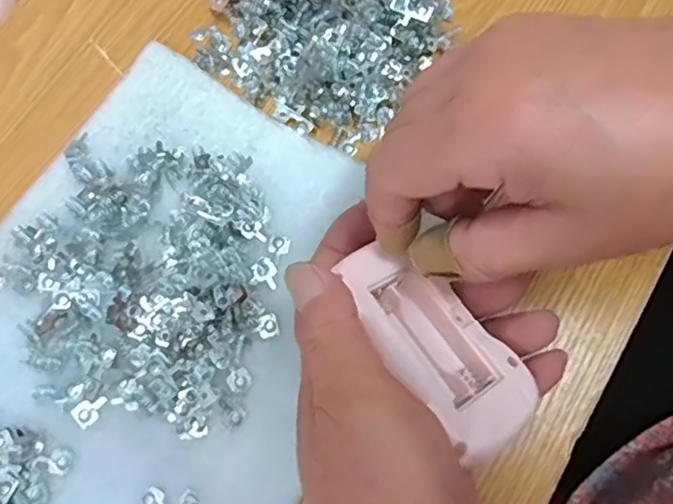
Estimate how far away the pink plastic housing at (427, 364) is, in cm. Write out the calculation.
Endpoints: (359, 248), (515, 441)
Real span ≈ 9.3 cm
Span in pixels = √((515 - 359)² + (441 - 248)²) = 248 px
Focal length ≈ 610 px
Depth = focal length · real span / span in pixels = 610 · 9.3 / 248 = 22.9 cm
